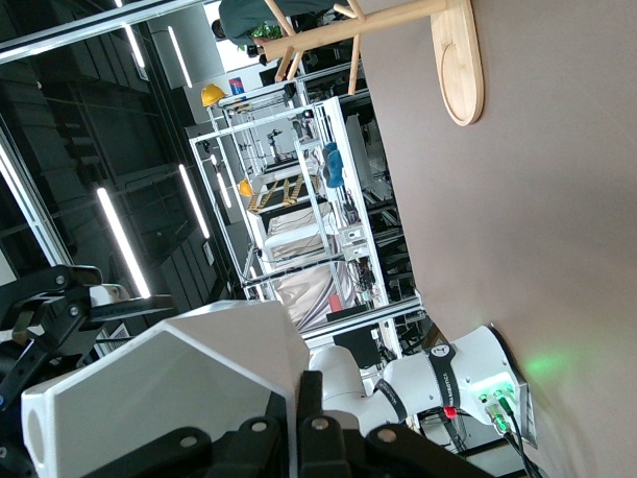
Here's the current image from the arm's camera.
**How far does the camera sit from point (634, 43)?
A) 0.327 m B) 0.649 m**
A

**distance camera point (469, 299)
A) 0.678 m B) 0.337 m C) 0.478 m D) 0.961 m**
D

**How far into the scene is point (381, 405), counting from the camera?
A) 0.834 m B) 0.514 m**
A

